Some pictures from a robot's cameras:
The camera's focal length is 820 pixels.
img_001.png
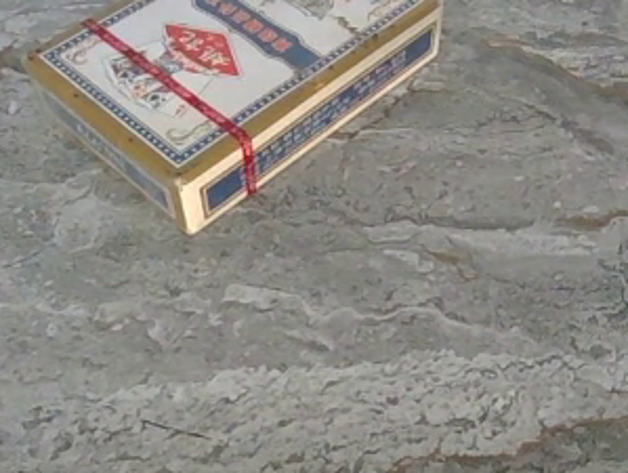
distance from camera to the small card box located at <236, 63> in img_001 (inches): 7.7
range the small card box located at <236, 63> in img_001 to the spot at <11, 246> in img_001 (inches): 2.6
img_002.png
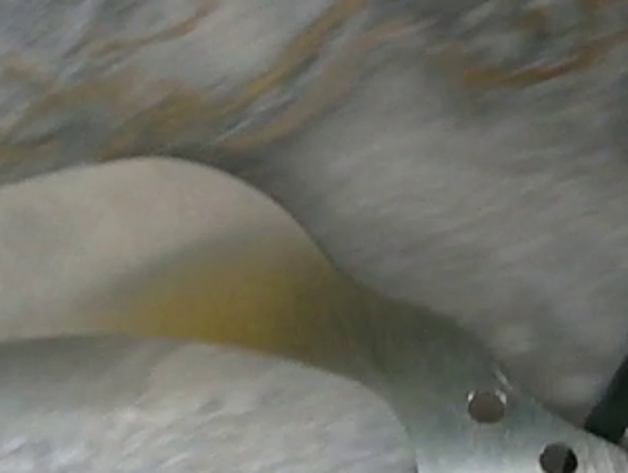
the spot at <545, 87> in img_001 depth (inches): 8.6
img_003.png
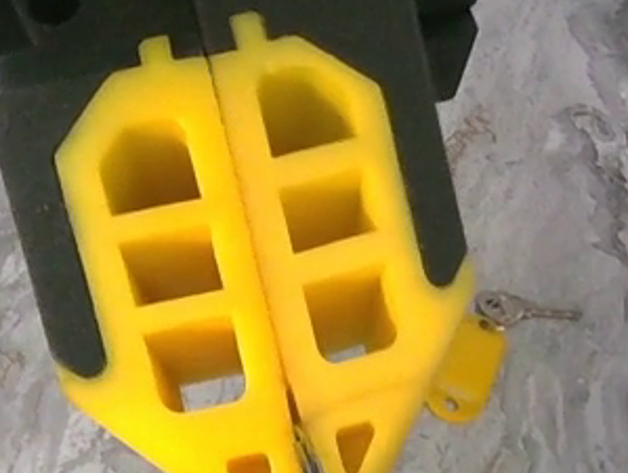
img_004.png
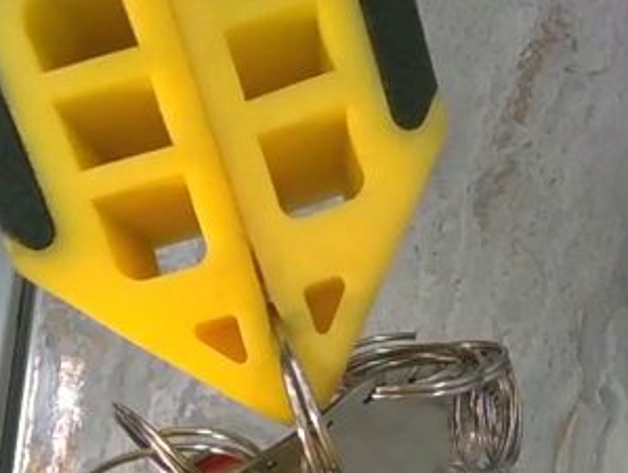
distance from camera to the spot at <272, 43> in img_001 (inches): 7.9
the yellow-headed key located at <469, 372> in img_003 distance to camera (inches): 11.6
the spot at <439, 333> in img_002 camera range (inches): 3.7
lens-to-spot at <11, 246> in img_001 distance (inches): 7.3
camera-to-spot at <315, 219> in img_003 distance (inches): 4.0
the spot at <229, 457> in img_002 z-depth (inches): 4.2
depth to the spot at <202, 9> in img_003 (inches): 3.8
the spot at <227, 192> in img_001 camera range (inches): 7.4
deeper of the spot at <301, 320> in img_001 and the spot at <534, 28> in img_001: spot at <534, 28> in img_001
